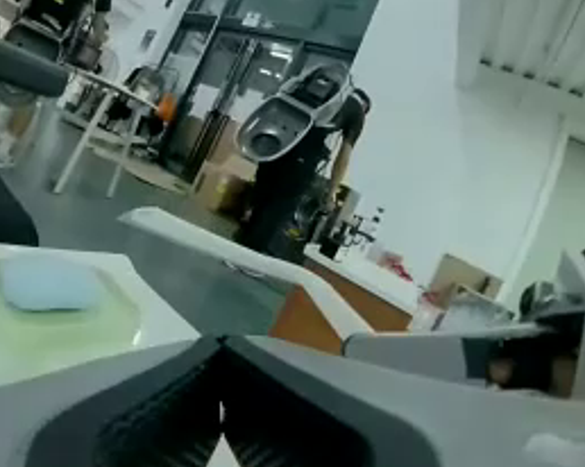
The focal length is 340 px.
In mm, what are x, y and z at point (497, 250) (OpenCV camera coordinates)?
(1955, 207, 3179)

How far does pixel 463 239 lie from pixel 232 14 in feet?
14.870

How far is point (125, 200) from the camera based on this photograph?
7.766 ft

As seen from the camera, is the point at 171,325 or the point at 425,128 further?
the point at 425,128

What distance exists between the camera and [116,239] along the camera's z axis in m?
1.689

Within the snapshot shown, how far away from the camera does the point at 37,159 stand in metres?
2.034

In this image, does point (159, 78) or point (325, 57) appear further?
point (159, 78)

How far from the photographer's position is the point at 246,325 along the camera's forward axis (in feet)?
5.298

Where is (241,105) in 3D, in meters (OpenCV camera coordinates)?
(-0.692, -1.811, 4.574)

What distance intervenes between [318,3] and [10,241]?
16.585 ft

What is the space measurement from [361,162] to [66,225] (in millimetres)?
2947

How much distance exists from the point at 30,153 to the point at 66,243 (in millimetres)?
1420

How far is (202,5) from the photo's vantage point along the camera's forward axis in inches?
191.01

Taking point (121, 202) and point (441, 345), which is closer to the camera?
point (441, 345)

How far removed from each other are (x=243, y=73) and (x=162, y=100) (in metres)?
1.376

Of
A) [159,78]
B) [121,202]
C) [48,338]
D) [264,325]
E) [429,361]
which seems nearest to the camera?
[429,361]

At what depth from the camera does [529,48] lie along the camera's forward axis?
255.1cm

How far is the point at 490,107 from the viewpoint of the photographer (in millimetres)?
3214

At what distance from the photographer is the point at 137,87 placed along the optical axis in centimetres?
467.7

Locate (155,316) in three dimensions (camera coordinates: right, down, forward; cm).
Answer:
(-12.4, 8.0, 30.3)

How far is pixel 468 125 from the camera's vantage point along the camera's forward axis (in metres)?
3.295

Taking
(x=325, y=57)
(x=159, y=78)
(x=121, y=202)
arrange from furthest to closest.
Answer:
(x=159, y=78) → (x=325, y=57) → (x=121, y=202)

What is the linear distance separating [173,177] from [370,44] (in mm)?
3026
